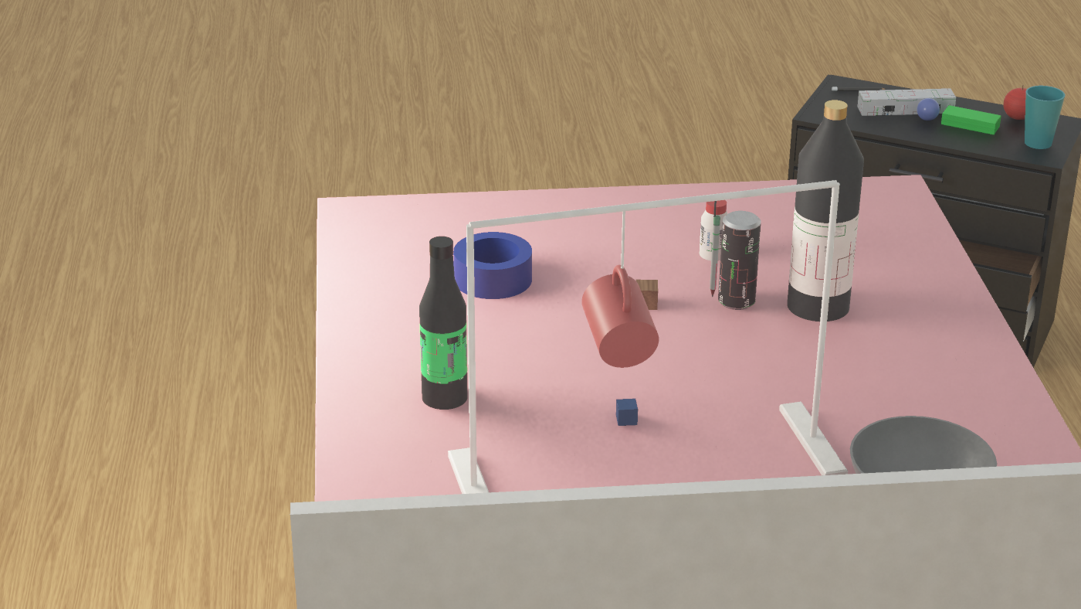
Operator: The mug at pixel column 620, row 320 is it farther from camera than the block at pixel column 649, row 292? (Y/N)
Robot: N
Operator: What's the distance from my viewpoint to the pen at pixel column 714, row 253? Report lengths in meters.
Robot: 2.29
Operator: Need depth of the bottle at pixel column 813, row 214 from the camera. Report lengths in meters.
Robot: 2.66
Operator: How far into the scene is the spot at column 361, row 35, counting from the camera? Report lengths in meters.
Robot: 5.71
Operator: Depth reading at the spot at column 930, row 447? Report lengths in meters.
Robot: 2.42
